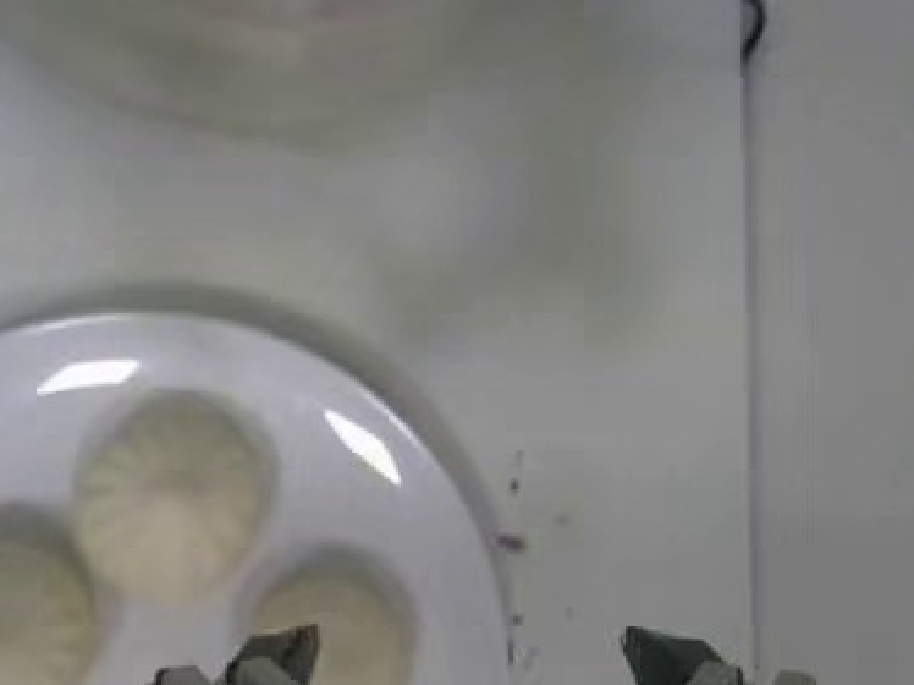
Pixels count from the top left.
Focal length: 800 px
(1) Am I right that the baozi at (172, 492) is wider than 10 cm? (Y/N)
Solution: N
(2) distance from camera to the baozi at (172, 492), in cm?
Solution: ~34.6 cm
